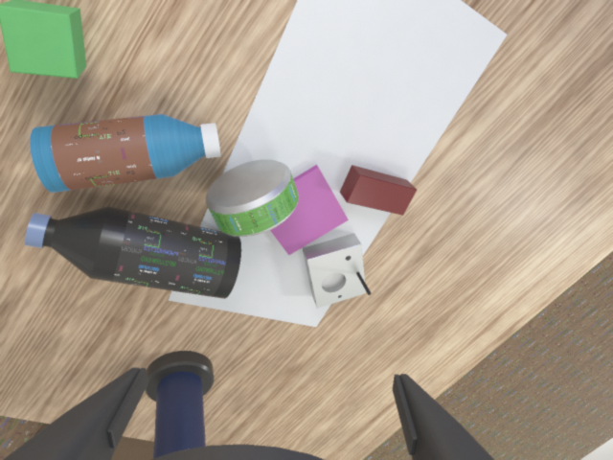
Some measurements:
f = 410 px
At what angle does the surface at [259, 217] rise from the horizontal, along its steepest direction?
0°.
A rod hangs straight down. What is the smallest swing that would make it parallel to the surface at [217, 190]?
0°.
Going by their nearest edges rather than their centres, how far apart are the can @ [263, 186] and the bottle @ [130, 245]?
18 mm.
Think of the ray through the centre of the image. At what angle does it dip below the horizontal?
53°.
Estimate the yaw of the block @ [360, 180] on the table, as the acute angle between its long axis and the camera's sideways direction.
21°.
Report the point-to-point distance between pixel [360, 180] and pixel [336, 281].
148 mm.
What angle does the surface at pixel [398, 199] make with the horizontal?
0°.
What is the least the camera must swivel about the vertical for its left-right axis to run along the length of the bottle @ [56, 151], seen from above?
1°.
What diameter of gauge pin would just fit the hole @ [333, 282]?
32 mm.
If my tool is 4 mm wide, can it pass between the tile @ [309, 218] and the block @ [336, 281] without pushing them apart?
Yes.
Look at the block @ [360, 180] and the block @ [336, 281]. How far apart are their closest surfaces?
49 mm.
